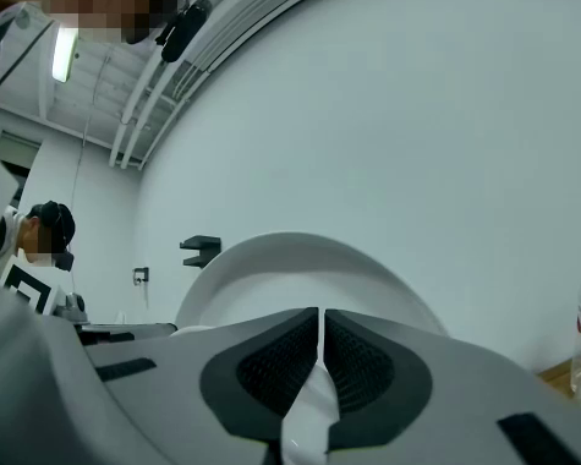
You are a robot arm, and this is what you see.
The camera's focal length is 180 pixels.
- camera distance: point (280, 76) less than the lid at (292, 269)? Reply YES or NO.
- NO.
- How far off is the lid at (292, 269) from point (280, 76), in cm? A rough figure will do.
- 85 cm.
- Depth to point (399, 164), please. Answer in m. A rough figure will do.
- 0.33 m.
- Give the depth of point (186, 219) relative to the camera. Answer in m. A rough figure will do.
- 0.93 m.
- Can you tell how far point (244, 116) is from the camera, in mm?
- 751 mm.
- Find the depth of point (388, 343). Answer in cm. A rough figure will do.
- 6 cm.
